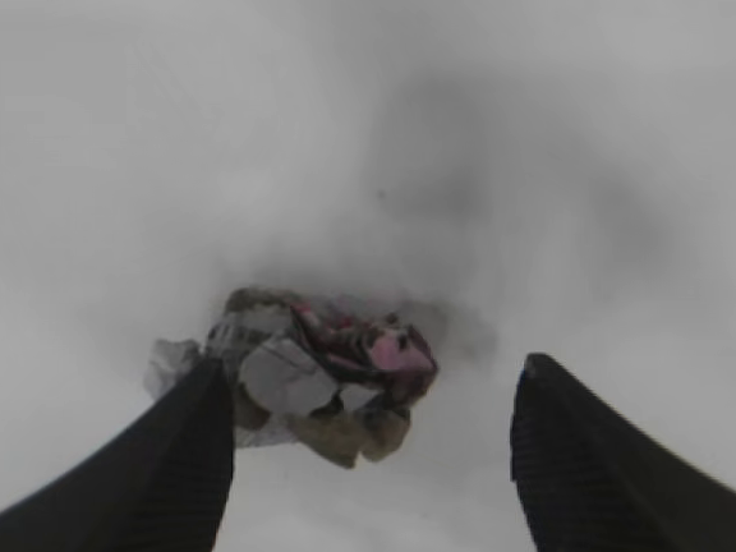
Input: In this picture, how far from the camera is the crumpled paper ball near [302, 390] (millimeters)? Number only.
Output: 120
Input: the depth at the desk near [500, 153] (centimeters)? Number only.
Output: 11.9
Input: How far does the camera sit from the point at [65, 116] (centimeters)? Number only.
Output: 12.0
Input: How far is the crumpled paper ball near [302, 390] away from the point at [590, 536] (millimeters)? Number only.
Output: 56
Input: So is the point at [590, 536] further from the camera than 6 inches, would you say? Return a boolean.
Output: false
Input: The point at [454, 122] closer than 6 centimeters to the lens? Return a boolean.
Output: false
